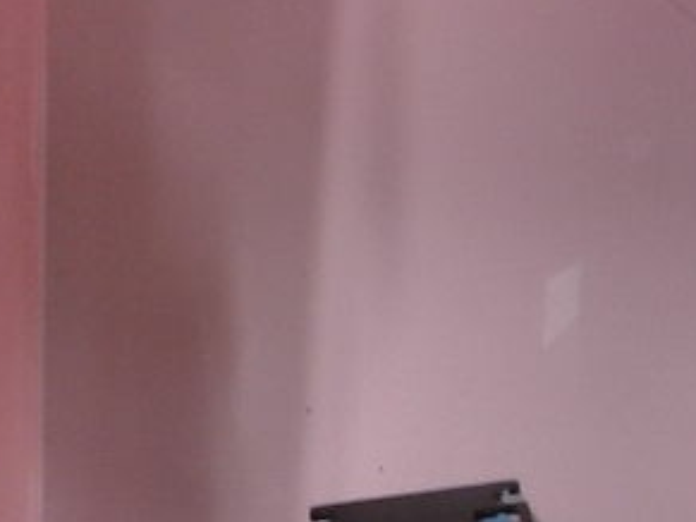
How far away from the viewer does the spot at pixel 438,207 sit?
22.8 centimetres.
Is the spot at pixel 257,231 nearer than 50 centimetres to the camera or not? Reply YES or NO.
YES.
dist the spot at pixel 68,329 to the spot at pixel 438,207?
8.1 centimetres.
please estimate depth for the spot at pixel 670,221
22.7 centimetres.
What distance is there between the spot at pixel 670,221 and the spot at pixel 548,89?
3.7 centimetres.
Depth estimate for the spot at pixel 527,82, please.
22.3 centimetres.
